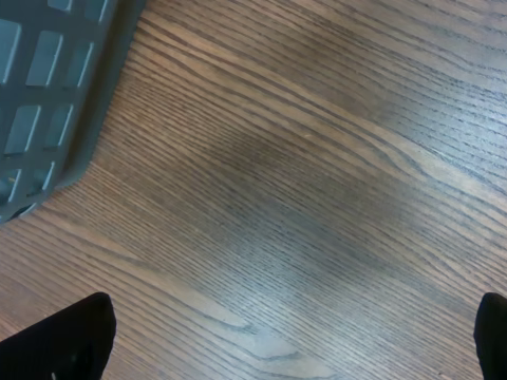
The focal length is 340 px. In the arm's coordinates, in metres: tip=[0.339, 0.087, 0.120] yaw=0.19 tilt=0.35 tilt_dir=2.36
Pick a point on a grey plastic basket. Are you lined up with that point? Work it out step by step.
Grey plastic basket: pixel (12, 106)
Where the gripper would land: (329, 210)
Gap right in the image ≈ -0.136 m
Gap up in the image ≈ 0.060 m
Image right, in the arm's axes = (cos(yaw), sin(yaw)) = (cos(0.19), sin(0.19)) = (0.982, 0.189)
Image up, in the arm's axes = (-sin(yaw), cos(yaw)) = (-0.189, 0.982)
Move = gap right × image right + gap up × image up = -0.136 × (0.982, 0.189) + 0.060 × (-0.189, 0.982) = (-0.145, 0.033) m
Target = tip + move = (0.339, 0.087) + (-0.145, 0.033) = (0.194, 0.120) m
Length of the move = √((-0.145)² + 0.033²) = 0.149 m
Lined up (within 0.02 m)? 0.149 ≥ 0.02, so no
